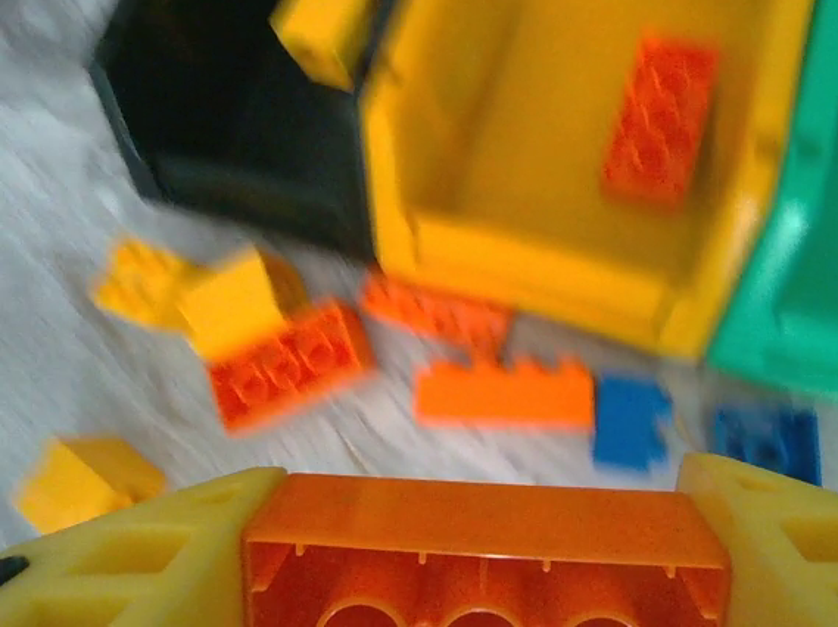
Okay, the yellow brick @ column 321, row 16 versus the orange brick @ column 527, row 395: which one's closer to the camera? Answer: The orange brick
Report the depth value at the orange-red studded plastic brick @ column 669, row 96. Answer: 21.9 cm
How long does the orange brick @ column 527, row 395 measure from end to end? Answer: 6.3 cm
